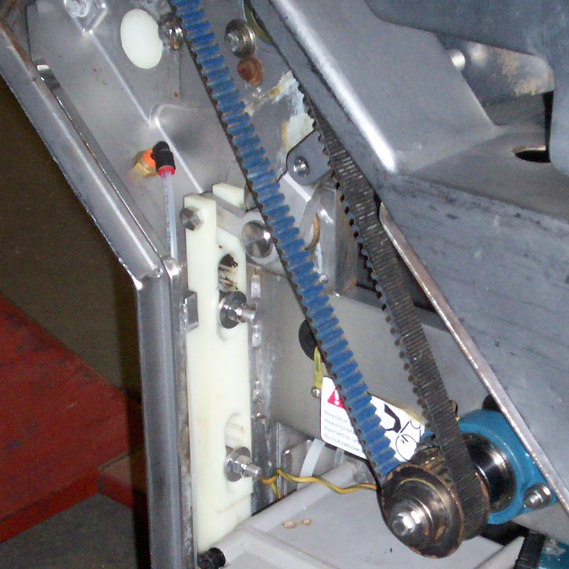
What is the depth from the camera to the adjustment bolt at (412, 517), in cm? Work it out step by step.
Edges: (407, 495), (407, 545)
Physical size across the view ≈ 3.2 cm
Size in the image = 545 - 495 = 50 px
Focal length ≈ 1530 px
Depth = focal length · physical size / size in the image = 1530 · 3.2 / 50 = 97.9 cm
